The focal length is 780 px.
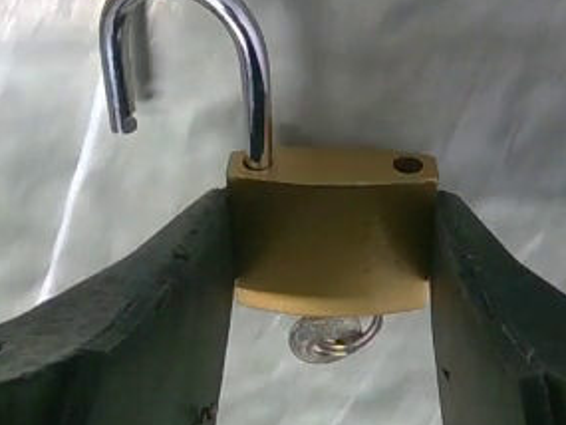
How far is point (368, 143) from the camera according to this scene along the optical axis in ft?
0.496

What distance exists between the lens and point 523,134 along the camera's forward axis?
148 mm

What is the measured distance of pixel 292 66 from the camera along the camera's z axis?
5.60 inches

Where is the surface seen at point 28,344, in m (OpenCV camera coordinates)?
(-0.025, 0.013, 0.081)

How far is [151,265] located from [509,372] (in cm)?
5.4

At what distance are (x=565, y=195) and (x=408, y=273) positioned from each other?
0.039 metres

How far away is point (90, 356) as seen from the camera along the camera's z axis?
77mm

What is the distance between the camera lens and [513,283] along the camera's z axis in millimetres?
97

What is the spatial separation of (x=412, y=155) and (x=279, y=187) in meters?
0.026

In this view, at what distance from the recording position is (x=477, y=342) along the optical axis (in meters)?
0.080

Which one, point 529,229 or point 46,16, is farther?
point 529,229

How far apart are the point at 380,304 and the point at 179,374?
0.186 ft

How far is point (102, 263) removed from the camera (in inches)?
6.79

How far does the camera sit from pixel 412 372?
0.616ft

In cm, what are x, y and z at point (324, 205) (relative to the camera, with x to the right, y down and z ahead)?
(0.8, -0.1, 13.8)

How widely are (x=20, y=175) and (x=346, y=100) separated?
2.62 inches

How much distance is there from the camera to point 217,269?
12.7 centimetres

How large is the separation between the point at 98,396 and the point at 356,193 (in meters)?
0.074

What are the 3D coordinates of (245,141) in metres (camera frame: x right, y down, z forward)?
(-0.006, -0.013, 0.140)
